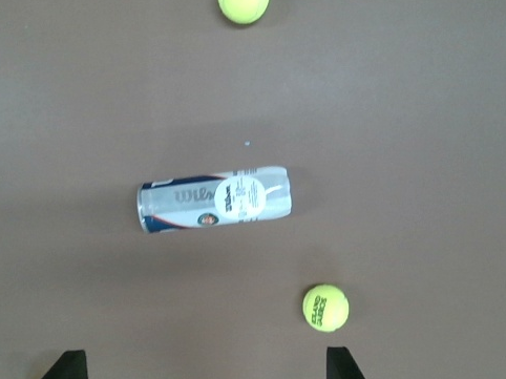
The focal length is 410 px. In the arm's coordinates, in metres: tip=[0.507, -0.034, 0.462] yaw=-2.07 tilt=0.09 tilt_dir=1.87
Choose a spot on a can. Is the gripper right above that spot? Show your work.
Can: at (251, 194)
Going straight down, the gripper lands at: (241, 198)
Error right in the image ≈ 0.014 m
Error up in the image ≈ 0.004 m
Image right, in the arm's axes = (cos(yaw), sin(yaw)) = (cos(-2.07), sin(-2.07)) = (-0.479, -0.878)
Image up, in the arm's axes = (-sin(yaw), cos(yaw)) = (0.878, -0.479)
Move = error right × image right + error up × image up = 0.014 × (-0.479, -0.878) + 0.004 × (0.878, -0.479) = (-0.003, -0.014) m
Goal = tip + move = (0.507, -0.034) + (-0.003, -0.014) = (0.504, -0.048) m
Distance to move = √((-0.003)² + (-0.014)²) = 0.014 m
Lined up (within 0.02 m)? 0.014 < 0.02, so yes
